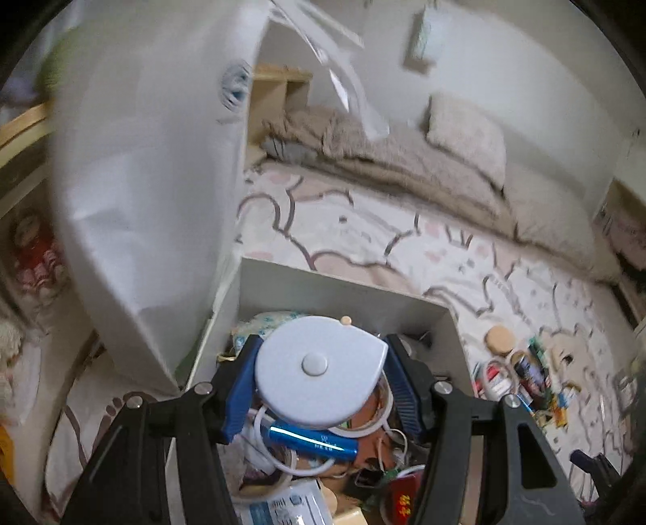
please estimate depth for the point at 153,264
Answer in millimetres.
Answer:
About 135 millimeters
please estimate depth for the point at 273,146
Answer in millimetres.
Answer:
About 701 millimeters
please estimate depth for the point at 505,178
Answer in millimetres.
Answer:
About 805 millimeters
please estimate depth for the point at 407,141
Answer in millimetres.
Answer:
About 698 millimeters
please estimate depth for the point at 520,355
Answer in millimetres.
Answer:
About 360 millimeters
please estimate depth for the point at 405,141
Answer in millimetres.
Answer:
About 697 millimeters
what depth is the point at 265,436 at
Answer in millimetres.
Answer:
About 170 millimeters
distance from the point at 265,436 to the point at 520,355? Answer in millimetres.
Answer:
About 489 millimeters
